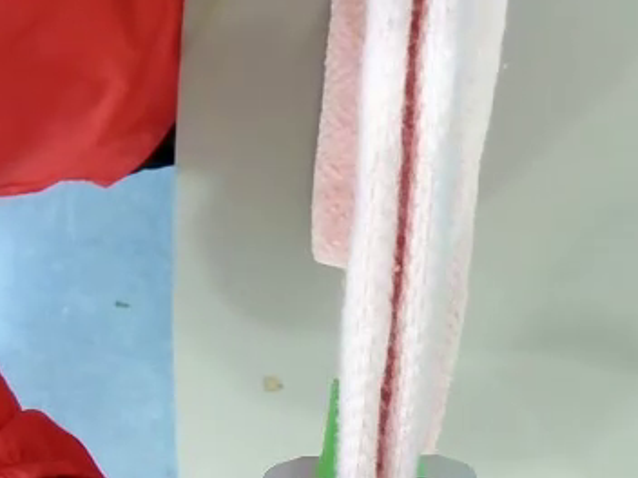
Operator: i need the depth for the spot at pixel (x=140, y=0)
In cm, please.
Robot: 48.1 cm
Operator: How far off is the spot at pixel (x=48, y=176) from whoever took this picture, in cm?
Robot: 52.1 cm
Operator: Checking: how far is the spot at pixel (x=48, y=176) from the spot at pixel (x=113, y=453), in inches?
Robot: 62.6 in
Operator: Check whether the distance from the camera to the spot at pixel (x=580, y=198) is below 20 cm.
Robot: No
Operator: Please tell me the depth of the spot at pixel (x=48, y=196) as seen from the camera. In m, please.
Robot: 1.749 m
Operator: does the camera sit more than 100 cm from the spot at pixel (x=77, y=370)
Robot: Yes
